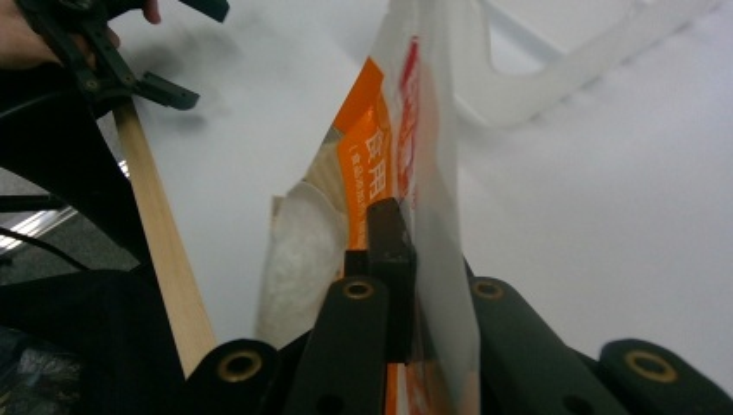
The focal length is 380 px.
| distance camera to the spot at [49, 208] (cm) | 127.6 |
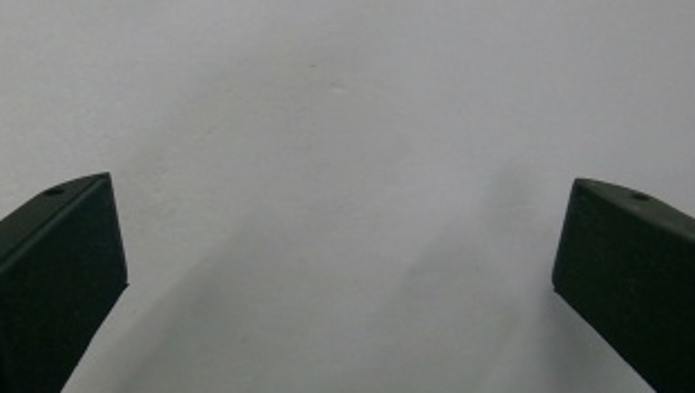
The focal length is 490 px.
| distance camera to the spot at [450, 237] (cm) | 11.7 |
